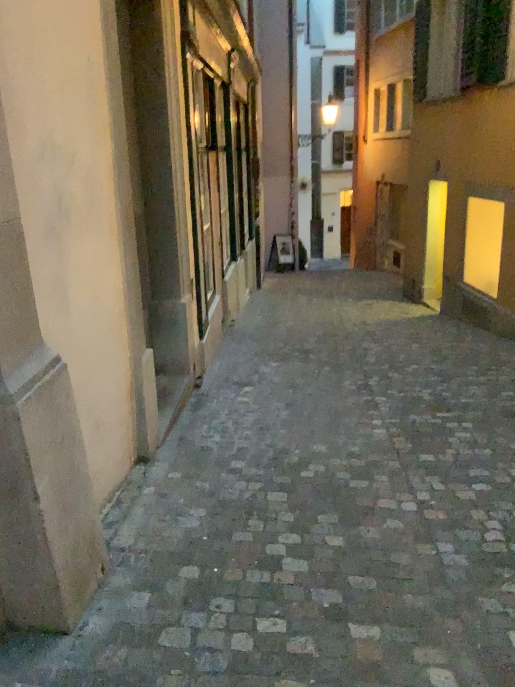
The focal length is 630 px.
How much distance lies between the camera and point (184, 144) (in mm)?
4686

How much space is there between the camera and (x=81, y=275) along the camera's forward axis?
2.56 meters

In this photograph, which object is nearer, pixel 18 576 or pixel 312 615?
pixel 18 576

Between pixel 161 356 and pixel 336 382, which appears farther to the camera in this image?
pixel 336 382

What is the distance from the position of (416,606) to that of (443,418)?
2139 millimetres

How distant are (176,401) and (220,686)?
270 centimetres

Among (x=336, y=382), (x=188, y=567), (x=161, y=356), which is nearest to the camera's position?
(x=188, y=567)

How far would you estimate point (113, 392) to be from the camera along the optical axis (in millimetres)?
3023

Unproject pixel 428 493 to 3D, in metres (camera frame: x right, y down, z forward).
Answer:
(0.84, 0.73, 3.07)

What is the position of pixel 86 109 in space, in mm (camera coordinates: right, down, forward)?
(-708, -971, 2599)

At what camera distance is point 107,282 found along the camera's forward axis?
294 cm

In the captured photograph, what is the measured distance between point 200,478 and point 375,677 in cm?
153

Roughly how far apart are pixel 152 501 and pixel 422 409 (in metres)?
2.19

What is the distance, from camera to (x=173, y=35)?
443cm

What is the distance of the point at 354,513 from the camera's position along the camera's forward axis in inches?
112

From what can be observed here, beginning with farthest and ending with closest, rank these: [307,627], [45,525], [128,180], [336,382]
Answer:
[336,382] > [128,180] > [307,627] > [45,525]

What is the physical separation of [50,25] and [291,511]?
2.19 metres

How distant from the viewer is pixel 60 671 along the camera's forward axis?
1787 millimetres

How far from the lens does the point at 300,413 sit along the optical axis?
14.0 ft

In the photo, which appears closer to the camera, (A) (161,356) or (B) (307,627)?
(B) (307,627)

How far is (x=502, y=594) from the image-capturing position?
2.24 metres

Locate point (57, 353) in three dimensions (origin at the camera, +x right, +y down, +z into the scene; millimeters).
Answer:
(-733, 36, 2292)

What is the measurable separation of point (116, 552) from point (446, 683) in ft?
4.18
